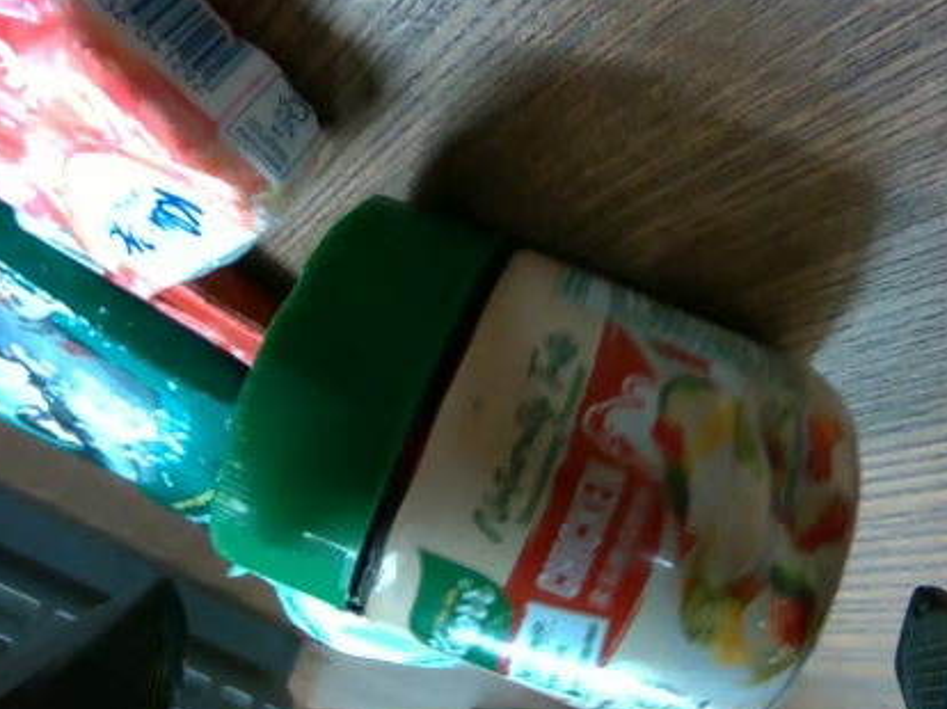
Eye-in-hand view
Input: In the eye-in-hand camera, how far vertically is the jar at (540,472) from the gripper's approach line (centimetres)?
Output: Just 1.5 centimetres up.
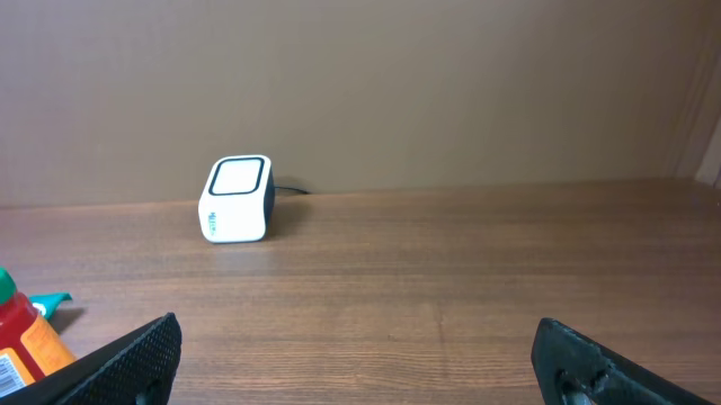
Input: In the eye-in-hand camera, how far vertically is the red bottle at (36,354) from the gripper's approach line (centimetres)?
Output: Just 8.8 centimetres down.
